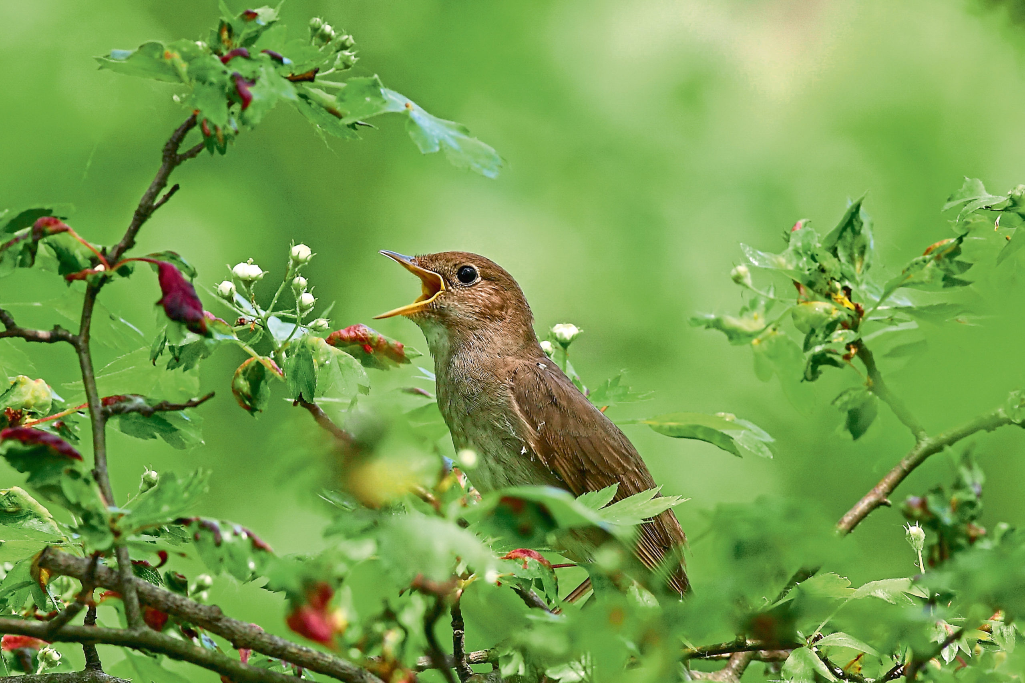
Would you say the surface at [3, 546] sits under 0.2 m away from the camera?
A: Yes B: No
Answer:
B
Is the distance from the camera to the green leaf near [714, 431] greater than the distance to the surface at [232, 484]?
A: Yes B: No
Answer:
B
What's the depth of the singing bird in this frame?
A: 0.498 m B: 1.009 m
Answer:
A
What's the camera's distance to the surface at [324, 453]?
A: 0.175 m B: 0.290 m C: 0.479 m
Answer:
B
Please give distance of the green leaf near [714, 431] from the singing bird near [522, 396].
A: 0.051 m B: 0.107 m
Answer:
B
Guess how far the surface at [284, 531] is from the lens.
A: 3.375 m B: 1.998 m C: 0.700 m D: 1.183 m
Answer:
C
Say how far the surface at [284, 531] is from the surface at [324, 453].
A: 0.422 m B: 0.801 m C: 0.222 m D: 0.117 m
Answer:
A
